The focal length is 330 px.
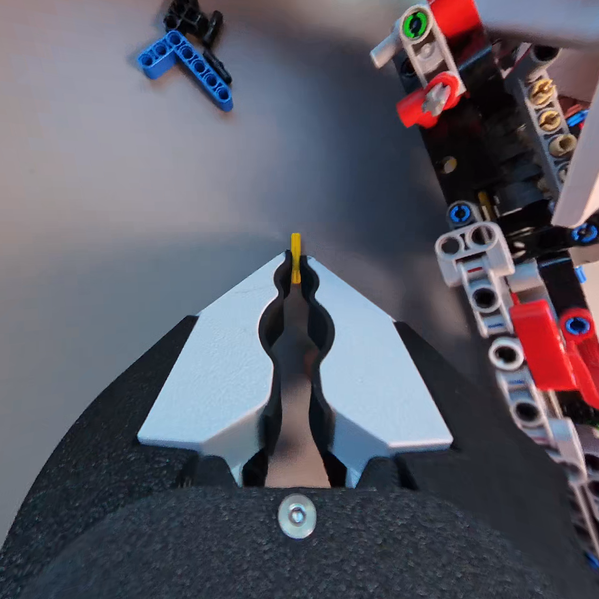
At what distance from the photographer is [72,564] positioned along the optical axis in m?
0.046

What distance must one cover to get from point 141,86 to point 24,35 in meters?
0.054

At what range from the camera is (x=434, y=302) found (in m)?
0.162

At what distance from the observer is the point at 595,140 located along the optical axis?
0.235ft

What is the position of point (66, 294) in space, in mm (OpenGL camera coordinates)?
(-103, 3, -145)

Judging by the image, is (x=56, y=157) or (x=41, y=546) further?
(x=56, y=157)

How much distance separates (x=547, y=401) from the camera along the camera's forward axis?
0.090 m

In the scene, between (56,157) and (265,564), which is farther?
(56,157)

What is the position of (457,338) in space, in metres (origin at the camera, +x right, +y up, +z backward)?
(0.079, -0.019, -0.163)

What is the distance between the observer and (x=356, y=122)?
0.517ft

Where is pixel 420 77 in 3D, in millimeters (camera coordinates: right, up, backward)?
(31, 57, -81)

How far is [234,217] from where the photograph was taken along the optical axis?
15.2cm

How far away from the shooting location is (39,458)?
0.144 m

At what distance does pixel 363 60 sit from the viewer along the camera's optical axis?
15.8 centimetres

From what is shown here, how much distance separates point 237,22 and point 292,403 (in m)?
0.183

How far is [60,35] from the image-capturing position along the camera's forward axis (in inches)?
5.65

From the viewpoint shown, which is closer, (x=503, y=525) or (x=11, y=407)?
(x=503, y=525)

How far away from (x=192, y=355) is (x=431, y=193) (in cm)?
13.9

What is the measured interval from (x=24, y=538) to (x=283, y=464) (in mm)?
116

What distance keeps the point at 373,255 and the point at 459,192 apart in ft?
0.203

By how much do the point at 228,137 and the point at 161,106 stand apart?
3.3 centimetres
